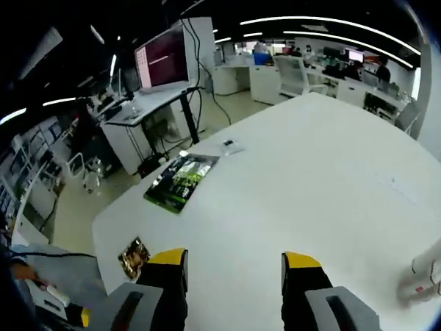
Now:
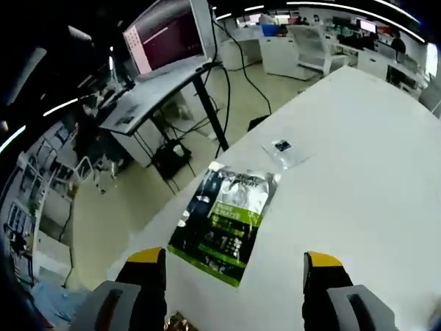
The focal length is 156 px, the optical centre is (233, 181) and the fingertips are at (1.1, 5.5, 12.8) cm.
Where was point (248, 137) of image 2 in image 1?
[209, 140]
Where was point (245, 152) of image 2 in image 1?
[205, 146]
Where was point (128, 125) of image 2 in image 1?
[134, 120]
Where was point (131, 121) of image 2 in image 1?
[134, 118]
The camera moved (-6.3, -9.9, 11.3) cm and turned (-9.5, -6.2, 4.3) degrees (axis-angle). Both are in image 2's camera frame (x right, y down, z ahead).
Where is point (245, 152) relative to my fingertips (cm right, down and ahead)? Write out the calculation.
Match in image 1: (205, 146)
Lens distortion: small
Without the rotation = (205, 146) rotated by (9.5, 6.2, -4.3) degrees = (218, 120)
Disparity in y = 120 − 152 = -32 px
Pixels from centre = 120 − 181 = -61 px
Depth = (focal length × move down − pixels from centre × move ahead) / disparity = (156 × (-9.9) − (-61) × 11.3) / (-32) = (-1544.4 − (-689.3)) / (-32) = -855.1 / (-32) = 26.7 cm
Right of the camera = (x − centre x) × depth / focal length = (245 − 233) × 26.7 / 156 = 2.1 cm
Down from the camera = (y − centre y) × depth / focal length = (152 − 181) × 26.7 / 156 = -5.0 cm
Offset = (right, down, depth) − fingertips = (2.1, -5.0, 26.7) − (1.1, 5.5, 12.8) = (1.0, -10.5, 13.9) cm
Between the fingers? no
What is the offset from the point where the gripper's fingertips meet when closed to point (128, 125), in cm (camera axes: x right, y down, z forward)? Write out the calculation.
Match in image 1: (134, 120)
Lens distortion: too large to triangulate
Depth by eye ≈ 20.2 cm
Right of the camera ≈ -17.2 cm
Down from the camera ≈ -9.3 cm
Offset = (right, down, depth) − fingertips = (-17.2, -9.3, 20.2) − (1.1, 5.5, 12.8) = (-18.3, -14.8, 7.4) cm
Between the fingers? no
